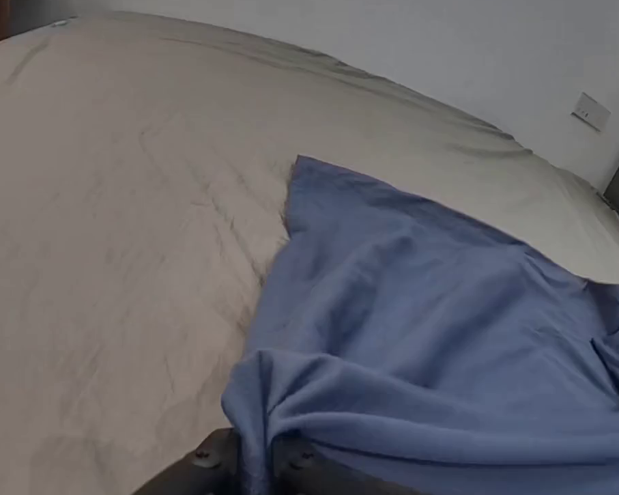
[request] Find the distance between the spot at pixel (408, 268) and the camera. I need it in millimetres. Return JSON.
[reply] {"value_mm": 339}
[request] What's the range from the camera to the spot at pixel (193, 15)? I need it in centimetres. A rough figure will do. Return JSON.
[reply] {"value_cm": 107}
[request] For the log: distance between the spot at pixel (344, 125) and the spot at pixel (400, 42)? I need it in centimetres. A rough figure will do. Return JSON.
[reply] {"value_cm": 69}
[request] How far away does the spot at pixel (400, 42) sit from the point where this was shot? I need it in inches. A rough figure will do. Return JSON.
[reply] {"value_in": 44}
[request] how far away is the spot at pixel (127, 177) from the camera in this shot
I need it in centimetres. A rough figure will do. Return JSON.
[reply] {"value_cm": 34}
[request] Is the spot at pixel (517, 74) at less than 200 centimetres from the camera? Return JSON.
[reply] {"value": true}
